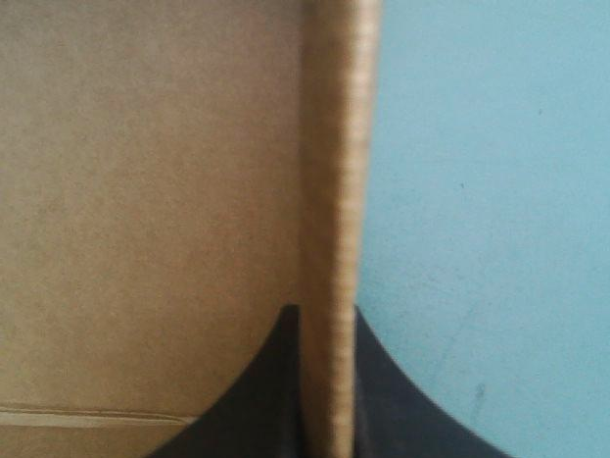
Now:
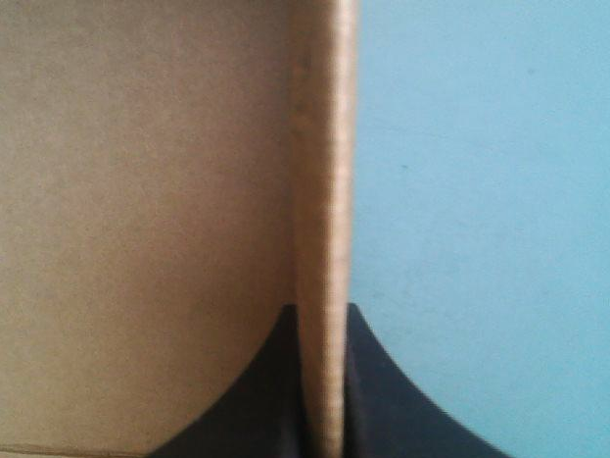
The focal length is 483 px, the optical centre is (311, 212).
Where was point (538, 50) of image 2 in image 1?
[563, 105]
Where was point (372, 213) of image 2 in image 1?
[457, 222]
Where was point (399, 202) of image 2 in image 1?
[476, 213]
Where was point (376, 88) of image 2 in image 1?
[449, 140]
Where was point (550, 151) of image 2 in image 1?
[586, 170]
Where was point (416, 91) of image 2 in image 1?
[478, 139]
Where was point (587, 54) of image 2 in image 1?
[601, 103]
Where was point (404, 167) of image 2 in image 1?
[477, 189]
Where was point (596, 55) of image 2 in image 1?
[608, 103]
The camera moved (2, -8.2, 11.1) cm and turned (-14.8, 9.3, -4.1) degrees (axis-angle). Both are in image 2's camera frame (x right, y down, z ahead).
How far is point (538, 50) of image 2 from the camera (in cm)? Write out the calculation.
Match in image 1: (563, 105)
Lens distortion: small
With the camera's turn undone = (563, 105) rotated by (14.8, -9.3, 4.1) degrees = (499, -7)
Shift in y = -7 − 50 = -57 px
Pixels from centre = -7 − 212 = -219 px
Depth = (focal length × move down − pixels from centre × move ahead) ÷ shift = (483 × (-8.2) − (-219) × 11.1) ÷ (-57) = (-3960.6 − (-2430.9)) ÷ (-57) = -1529.7 ÷ (-57) = 26.8 cm
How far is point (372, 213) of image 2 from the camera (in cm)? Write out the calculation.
Match in image 1: (457, 222)
Lens distortion: small
With the camera's turn undone = (457, 222) rotated by (14.8, -9.3, 4.1) degrees = (380, 104)
Shift in y = 104 − 213 = -109 px
Pixels from centre = 104 − 212 = -108 px
Depth = (focal length × move down − pixels from centre × move ahead) ÷ shift = (483 × (-8.2) − (-108) × 11.1) ÷ (-109) = (-3960.6 − (-1198.8)) ÷ (-109) = -2761.8 ÷ (-109) = 25.3 cm
